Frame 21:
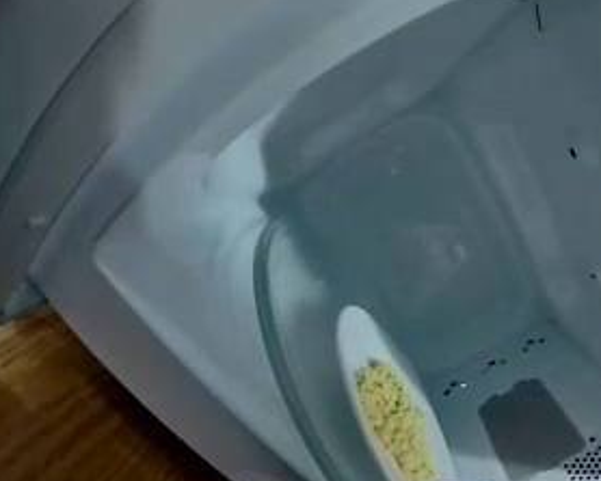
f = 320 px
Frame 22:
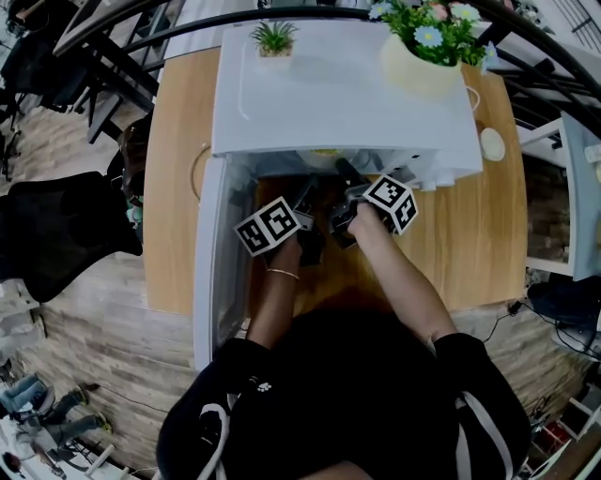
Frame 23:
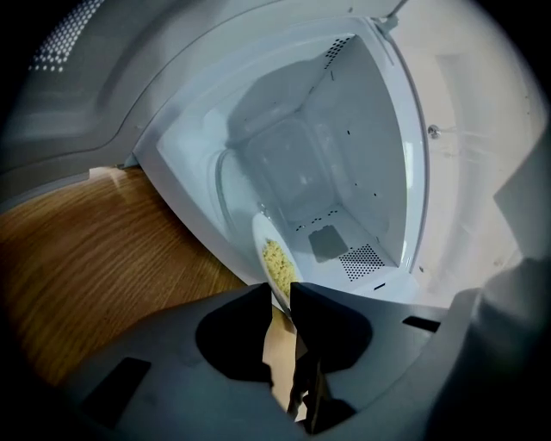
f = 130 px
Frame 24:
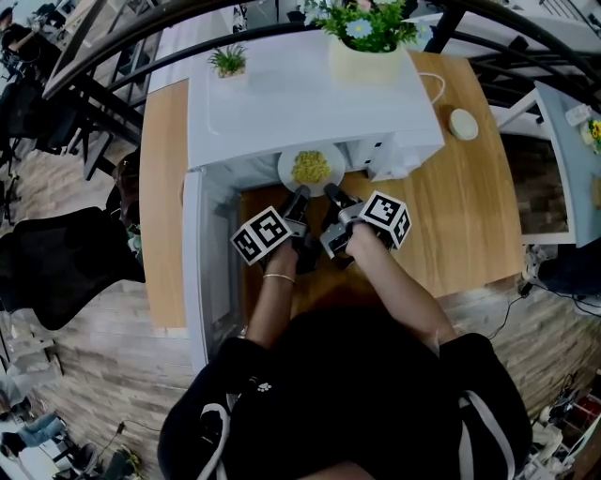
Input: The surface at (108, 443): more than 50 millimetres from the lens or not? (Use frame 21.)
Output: yep
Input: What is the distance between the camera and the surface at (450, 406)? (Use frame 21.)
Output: about 291 millimetres
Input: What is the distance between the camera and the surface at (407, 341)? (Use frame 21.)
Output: about 342 millimetres
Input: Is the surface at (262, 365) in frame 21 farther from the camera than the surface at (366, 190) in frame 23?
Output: nope
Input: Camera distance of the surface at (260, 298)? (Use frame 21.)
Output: about 139 millimetres
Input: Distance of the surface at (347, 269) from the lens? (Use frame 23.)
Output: about 206 millimetres
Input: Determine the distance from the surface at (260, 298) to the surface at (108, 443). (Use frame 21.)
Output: about 82 millimetres
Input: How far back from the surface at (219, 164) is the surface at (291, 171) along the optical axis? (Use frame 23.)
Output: about 184 millimetres
